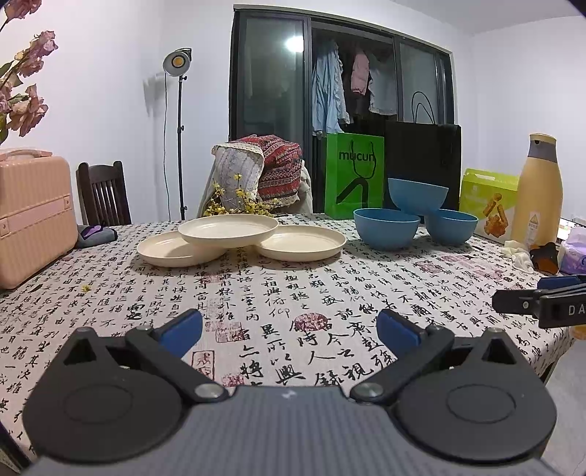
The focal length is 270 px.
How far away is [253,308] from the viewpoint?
35.0 cm

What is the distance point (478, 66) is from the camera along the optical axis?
86.11 inches

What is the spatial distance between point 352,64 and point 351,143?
8.447 feet

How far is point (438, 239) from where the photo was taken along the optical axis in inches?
24.23

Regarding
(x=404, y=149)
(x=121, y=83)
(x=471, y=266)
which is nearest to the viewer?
(x=471, y=266)

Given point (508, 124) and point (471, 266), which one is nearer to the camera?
point (471, 266)

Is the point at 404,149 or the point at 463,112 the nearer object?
the point at 404,149

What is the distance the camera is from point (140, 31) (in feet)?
3.887

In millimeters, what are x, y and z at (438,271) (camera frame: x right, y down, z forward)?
(279, 51, 458)

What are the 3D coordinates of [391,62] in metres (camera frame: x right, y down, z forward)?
(1.204, -2.165, 2.573)

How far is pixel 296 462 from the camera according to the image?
0.127 feet

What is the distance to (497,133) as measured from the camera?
7.330ft

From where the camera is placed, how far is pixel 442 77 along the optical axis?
234.8 centimetres

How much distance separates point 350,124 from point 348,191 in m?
2.562

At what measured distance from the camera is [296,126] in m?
2.264

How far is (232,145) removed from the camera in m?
1.353

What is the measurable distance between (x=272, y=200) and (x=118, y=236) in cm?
83.5

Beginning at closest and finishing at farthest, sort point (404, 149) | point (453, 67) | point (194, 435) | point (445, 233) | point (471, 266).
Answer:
point (194, 435) < point (471, 266) < point (445, 233) < point (404, 149) < point (453, 67)

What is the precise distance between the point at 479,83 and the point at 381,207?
118.44 inches

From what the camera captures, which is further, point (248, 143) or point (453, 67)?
point (453, 67)

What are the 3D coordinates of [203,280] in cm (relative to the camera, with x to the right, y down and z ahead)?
(-14.2, 5.9, 42.8)

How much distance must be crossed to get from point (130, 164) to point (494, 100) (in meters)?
3.592

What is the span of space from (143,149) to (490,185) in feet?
6.396
